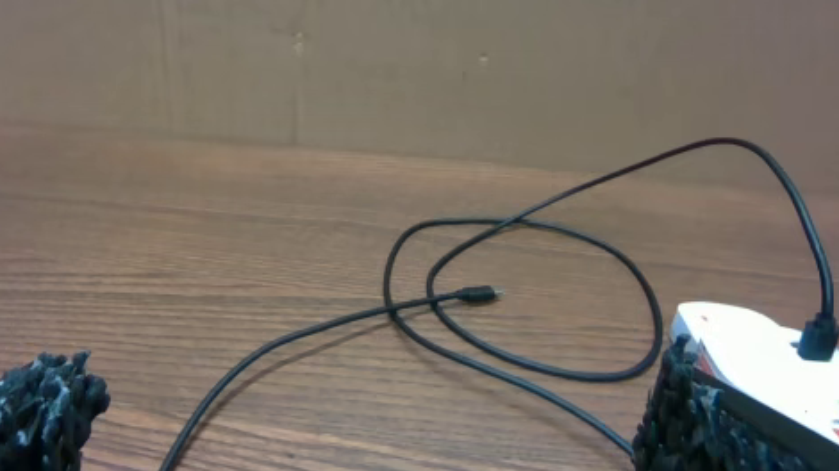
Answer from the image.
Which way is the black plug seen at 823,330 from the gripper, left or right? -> Hmm, right.
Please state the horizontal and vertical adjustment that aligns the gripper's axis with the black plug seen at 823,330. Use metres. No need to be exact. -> Shift 0.21 metres right and 0.11 metres down.
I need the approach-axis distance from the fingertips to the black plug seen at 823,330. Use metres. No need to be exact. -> The black plug seen at 823,330: 0.15 metres.
